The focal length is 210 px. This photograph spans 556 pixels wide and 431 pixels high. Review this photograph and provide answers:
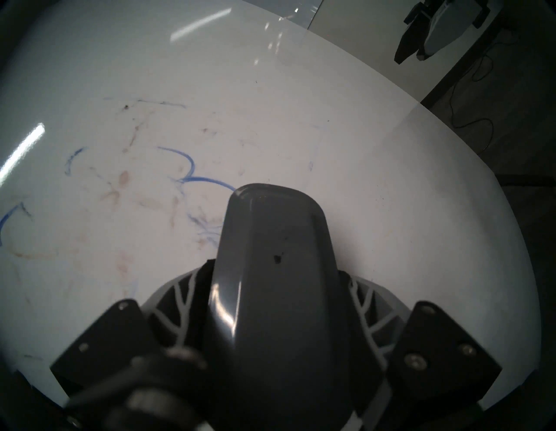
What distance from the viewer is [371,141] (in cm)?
29.5

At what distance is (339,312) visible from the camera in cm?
8.8

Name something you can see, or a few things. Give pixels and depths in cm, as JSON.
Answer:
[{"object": "whiteboard", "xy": [376, 144], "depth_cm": 29.6}, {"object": "dark grey eraser", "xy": [270, 270], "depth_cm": 8.7}]

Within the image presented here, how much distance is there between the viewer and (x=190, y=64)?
0.221 m

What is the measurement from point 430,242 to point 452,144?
18.18 inches

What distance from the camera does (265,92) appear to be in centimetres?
24.9

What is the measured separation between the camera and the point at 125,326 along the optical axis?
2.21 inches

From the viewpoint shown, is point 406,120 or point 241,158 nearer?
point 241,158

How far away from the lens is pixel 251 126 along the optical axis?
0.206 metres

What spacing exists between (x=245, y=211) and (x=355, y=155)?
20.2cm

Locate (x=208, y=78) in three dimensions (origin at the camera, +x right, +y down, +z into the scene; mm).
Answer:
(-76, -151, 220)

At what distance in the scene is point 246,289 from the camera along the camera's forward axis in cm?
7.9

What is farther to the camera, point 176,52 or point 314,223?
point 176,52

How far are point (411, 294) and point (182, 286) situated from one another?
0.192 metres

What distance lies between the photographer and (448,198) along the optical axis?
1.039 feet

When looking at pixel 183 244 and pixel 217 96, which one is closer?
pixel 183 244

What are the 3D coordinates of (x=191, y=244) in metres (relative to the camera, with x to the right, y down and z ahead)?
(-0.052, 0.019, 0.127)

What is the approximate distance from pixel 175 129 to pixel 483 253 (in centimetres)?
45.7
